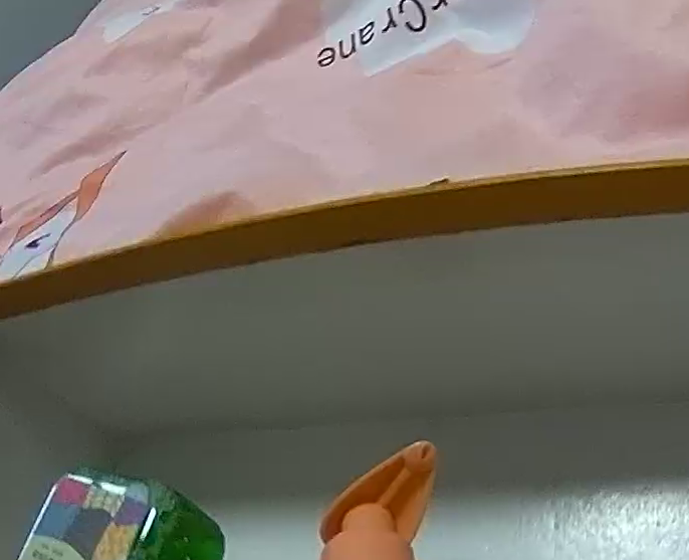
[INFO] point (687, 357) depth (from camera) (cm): 21.2
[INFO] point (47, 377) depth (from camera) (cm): 26.3
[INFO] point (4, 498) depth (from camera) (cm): 24.2
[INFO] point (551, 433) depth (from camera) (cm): 24.4
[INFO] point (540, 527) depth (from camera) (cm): 22.8
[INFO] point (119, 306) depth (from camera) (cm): 22.2
